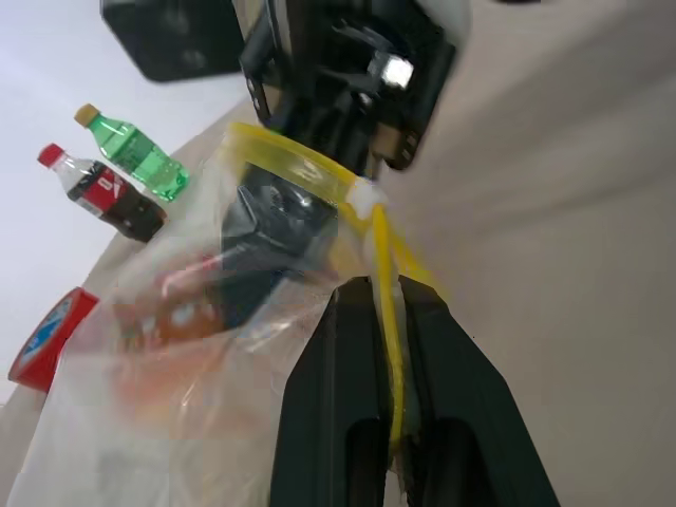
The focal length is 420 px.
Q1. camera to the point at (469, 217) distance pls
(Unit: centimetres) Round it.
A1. Estimated at 19 centimetres.

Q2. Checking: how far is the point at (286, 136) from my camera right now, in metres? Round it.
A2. Its depth is about 0.13 metres.

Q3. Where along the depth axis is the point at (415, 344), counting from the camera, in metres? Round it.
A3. About 0.07 metres.

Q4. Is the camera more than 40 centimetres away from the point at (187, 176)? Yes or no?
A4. Yes.

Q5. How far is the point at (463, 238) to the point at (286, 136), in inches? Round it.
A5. That's roughly 4 inches.

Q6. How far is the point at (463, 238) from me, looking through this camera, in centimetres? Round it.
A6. Close to 18 centimetres.

